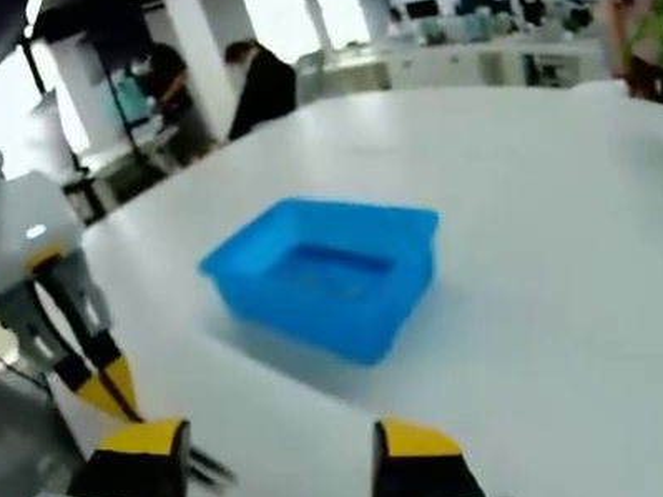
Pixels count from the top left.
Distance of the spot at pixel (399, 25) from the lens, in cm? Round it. ~463 cm
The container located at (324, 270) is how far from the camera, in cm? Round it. ~33 cm
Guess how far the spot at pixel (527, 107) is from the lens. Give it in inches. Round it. ~25 in
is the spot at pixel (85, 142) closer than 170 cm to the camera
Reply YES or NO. NO
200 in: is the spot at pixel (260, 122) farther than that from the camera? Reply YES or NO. NO
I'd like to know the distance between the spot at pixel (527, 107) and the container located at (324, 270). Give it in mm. ~641 mm
